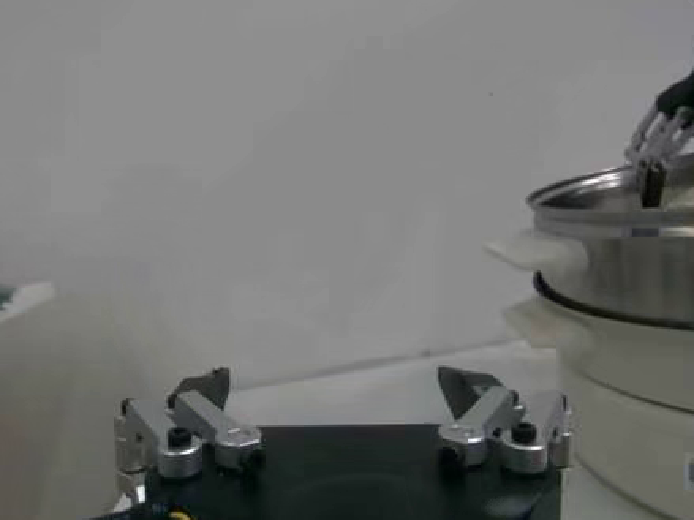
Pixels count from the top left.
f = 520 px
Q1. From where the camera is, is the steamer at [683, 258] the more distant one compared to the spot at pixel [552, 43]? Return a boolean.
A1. False

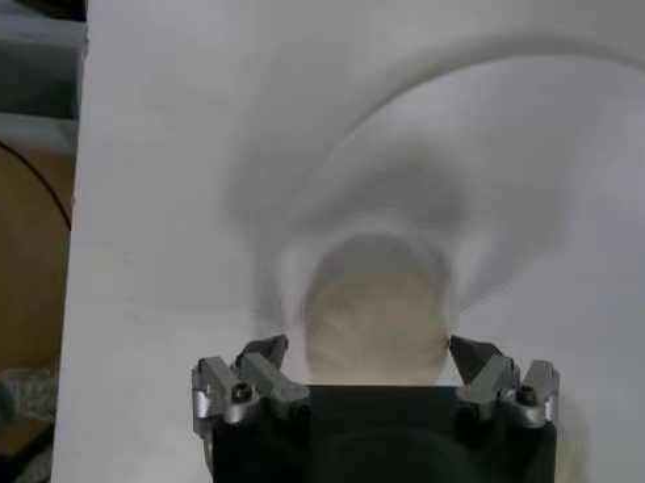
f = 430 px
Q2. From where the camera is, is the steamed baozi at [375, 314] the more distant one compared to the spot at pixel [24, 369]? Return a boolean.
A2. False

